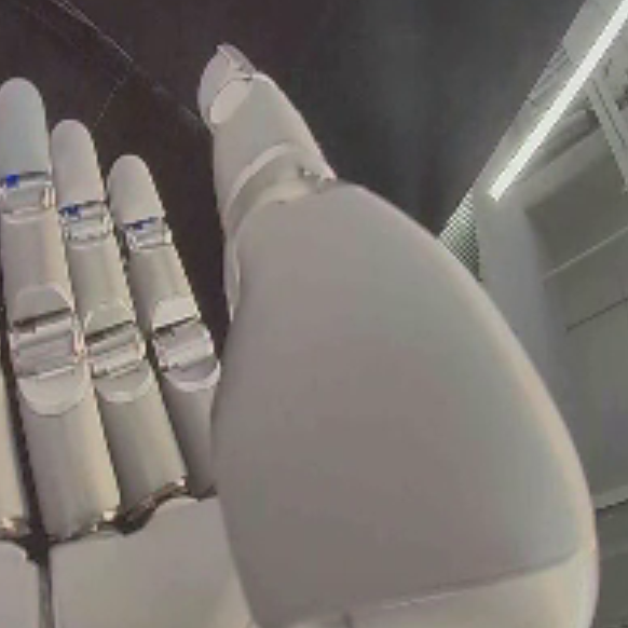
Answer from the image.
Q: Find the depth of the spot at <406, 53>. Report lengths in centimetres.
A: 108.1 centimetres
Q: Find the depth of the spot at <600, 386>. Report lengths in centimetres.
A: 228.8 centimetres
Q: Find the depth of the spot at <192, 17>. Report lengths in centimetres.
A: 87.7 centimetres
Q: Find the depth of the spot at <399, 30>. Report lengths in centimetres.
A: 103.9 centimetres
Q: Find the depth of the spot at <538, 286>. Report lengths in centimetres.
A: 251.7 centimetres
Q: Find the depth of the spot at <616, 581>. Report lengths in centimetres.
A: 158.1 centimetres
